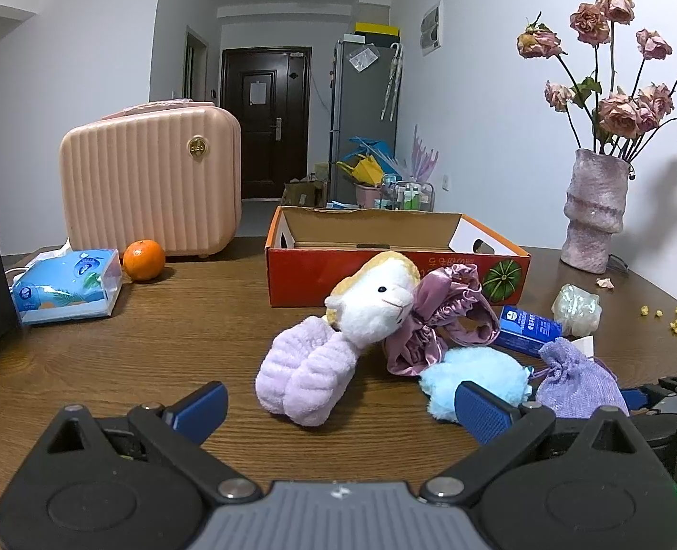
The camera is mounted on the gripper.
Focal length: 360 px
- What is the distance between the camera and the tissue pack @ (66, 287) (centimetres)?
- about 32 cm
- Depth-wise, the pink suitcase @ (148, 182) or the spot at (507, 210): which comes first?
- the pink suitcase @ (148, 182)
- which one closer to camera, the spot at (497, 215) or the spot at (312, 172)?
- the spot at (497, 215)
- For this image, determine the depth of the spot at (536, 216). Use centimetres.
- about 111 cm
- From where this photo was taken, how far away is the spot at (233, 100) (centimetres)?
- about 422 cm
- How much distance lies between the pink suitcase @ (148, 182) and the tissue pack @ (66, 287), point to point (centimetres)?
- about 21 cm
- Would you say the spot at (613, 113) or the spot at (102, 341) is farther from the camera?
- the spot at (613, 113)
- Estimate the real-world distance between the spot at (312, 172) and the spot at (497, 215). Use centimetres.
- about 370 cm
